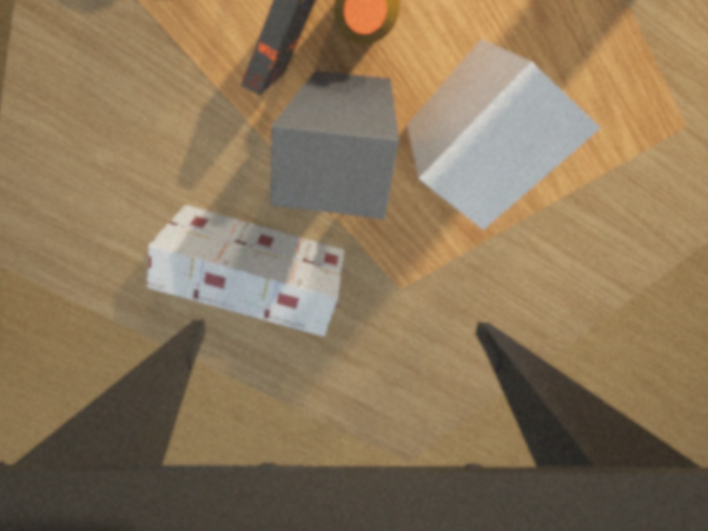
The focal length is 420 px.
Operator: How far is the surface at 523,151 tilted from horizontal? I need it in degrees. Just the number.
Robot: 0
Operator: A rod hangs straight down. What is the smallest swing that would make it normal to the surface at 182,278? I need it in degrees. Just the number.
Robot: 0
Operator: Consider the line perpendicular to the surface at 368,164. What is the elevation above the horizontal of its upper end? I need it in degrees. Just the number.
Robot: 90
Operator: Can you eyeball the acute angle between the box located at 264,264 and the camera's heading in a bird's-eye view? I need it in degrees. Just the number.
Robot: 77
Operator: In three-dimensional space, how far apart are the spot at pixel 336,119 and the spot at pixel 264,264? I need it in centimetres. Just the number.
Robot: 23.4
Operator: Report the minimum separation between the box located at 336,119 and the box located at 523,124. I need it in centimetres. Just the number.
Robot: 2.5
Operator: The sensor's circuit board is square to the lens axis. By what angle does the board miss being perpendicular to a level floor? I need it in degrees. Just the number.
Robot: 56
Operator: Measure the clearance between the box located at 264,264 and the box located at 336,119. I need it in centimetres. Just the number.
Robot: 14.7
